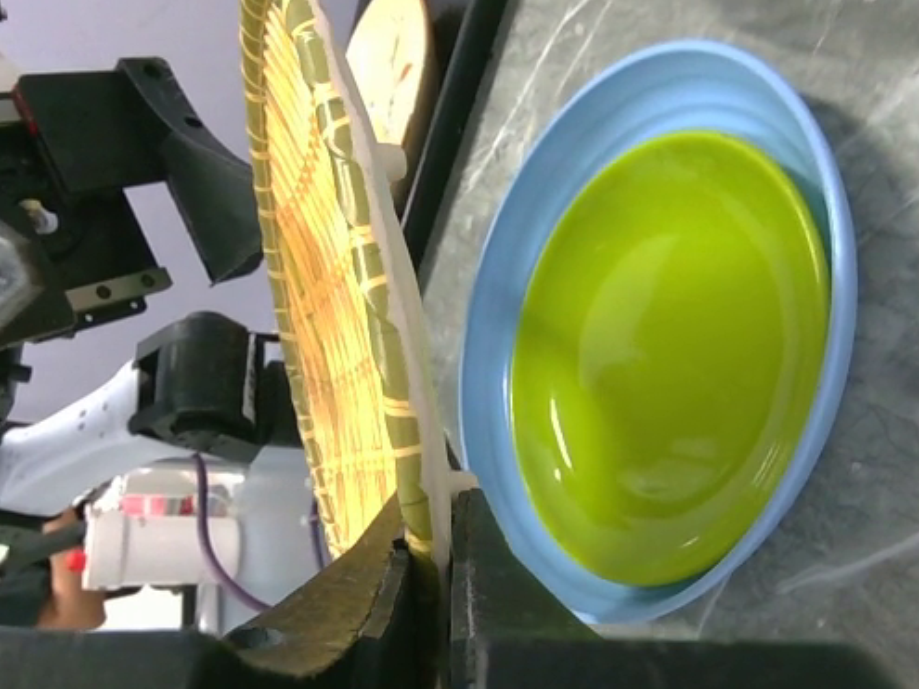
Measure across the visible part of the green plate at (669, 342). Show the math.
True size ≈ 14.6 cm
Edges: (594, 572), (738, 141)
Size in the image = √((738 − 594)² + (572 − 141)²) = 454 px
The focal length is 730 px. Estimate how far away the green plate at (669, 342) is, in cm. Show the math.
Distance = focal length × true size ÷ size in the image = 730 × 14.6 ÷ 454 = 23.5 cm
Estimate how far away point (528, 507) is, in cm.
30.8
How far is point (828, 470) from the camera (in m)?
0.203
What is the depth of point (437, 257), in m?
0.455
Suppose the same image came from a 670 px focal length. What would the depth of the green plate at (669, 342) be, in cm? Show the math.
Distance = focal length × true size ÷ size in the image = 670 × 14.6 ÷ 454 = 21.5 cm
